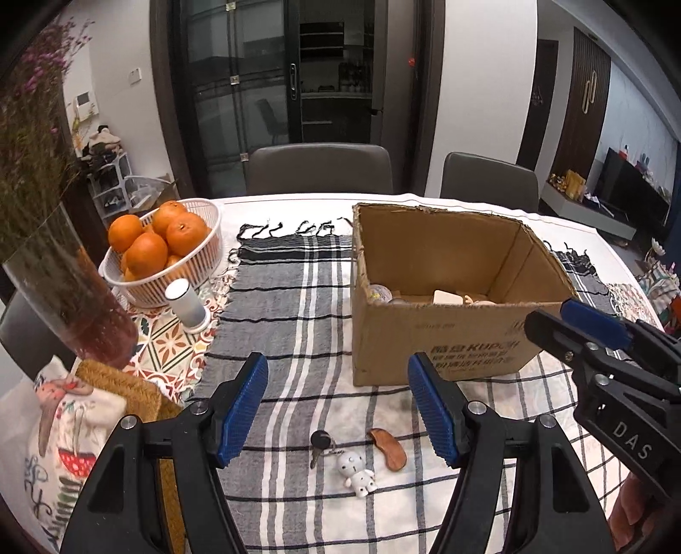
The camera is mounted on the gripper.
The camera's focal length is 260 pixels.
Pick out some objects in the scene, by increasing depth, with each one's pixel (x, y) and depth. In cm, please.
1. white figurine keychain: [350, 464]; 20.7 cm
2. orange fruit: [147, 255]; 29.8 cm
3. cardboard box: [402, 255]; 32.5 cm
4. orange fruit: [186, 232]; 33.5 cm
5. orange fruit: [181, 272]; 34.8 cm
6. orange fruit: [123, 231]; 35.4 cm
7. orange fruit: [170, 210]; 35.8 cm
8. white plastic basket: [199, 264]; 37.5 cm
9. plaid tablecloth: [290, 303]; 37.6 cm
10. dark gray chair: [304, 168]; 60.6 cm
11. dark gray chair: [467, 177]; 63.1 cm
12. dark gray chair: [276, 128]; 127.4 cm

